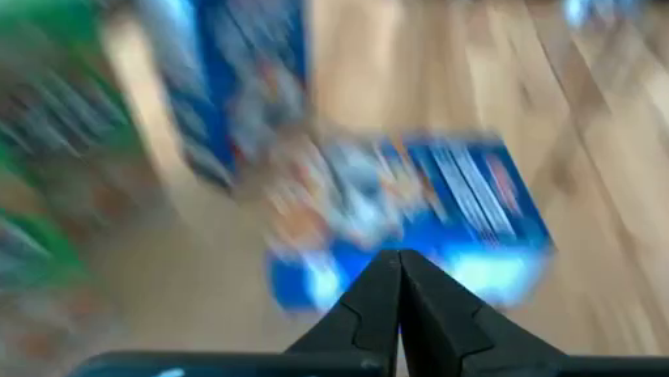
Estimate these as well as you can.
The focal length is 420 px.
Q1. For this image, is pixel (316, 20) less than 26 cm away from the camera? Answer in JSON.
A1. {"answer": false}

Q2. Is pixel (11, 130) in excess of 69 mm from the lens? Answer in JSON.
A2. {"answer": true}

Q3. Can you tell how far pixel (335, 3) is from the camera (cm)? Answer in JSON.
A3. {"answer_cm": 56.0}

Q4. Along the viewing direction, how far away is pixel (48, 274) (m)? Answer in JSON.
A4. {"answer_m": 0.158}

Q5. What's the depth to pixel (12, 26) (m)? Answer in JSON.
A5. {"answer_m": 0.151}

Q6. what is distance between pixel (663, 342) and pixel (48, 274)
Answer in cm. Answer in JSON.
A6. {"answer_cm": 31.0}

